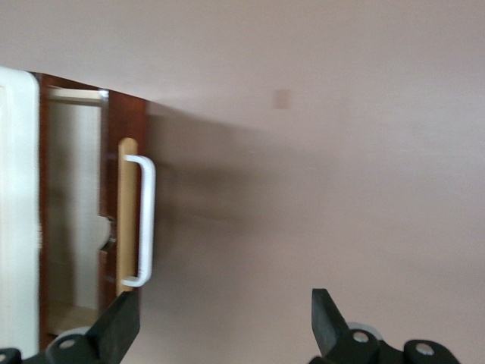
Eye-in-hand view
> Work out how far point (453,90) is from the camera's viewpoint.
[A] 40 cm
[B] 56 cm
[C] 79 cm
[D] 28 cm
A
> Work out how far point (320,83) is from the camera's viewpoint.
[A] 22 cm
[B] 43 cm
B
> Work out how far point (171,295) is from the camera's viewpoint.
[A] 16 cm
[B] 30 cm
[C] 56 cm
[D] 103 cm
C
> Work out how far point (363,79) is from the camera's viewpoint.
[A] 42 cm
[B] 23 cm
A
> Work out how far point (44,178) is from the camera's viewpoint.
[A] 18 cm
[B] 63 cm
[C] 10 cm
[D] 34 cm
D
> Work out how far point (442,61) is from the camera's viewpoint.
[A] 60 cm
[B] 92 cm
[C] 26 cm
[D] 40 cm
D
